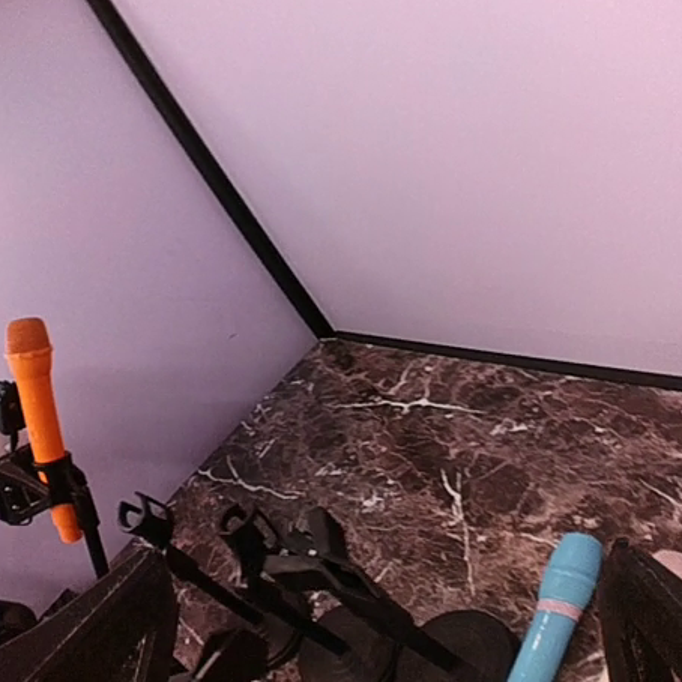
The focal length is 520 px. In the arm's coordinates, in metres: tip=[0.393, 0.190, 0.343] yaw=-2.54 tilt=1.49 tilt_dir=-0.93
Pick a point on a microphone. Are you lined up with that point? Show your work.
Microphone: at (570, 580)
Spot straight below the gripper: below the image
Gap right in the image: about 0.009 m
Gap up in the image: about 0.146 m
Image right, in the arm's axes = (cos(yaw), sin(yaw)) = (cos(-2.54), sin(-2.54)) = (-0.824, -0.566)
Image up, in the arm's axes = (-sin(yaw), cos(yaw)) = (0.566, -0.824)
Move = gap right * image right + gap up * image up = 0.009 * (-0.824, -0.566) + 0.146 * (0.566, -0.824) = (0.075, -0.125) m
Target = tip + move = (0.393, 0.190) + (0.075, -0.125) = (0.468, 0.065) m
Length of the move = sqrt(0.075^2 + (-0.125)^2) = 0.146 m
Lined up (within 0.02 m)? 0.146 >= 0.02, so no
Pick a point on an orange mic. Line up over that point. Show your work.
Orange mic: at (29, 343)
Spot straight below the gripper: below the image
Gap right in the image: about -0.347 m
Gap up in the image: about 0.275 m
Image right, in the arm's axes = (cos(yaw), sin(yaw)) = (cos(-2.54), sin(-2.54)) = (-0.824, -0.566)
Image up, in the arm's axes = (-sin(yaw), cos(yaw)) = (0.566, -0.824)
Move = gap right * image right + gap up * image up = -0.347 * (-0.824, -0.566) + 0.275 * (0.566, -0.824) = (0.442, -0.030) m
Target = tip + move = (0.393, 0.190) + (0.442, -0.030) = (0.835, 0.160) m
Length of the move = sqrt(0.442^2 + (-0.030)^2) = 0.443 m
Lined up to begin with (within 0.02 m)? 0.443 >= 0.02, so no
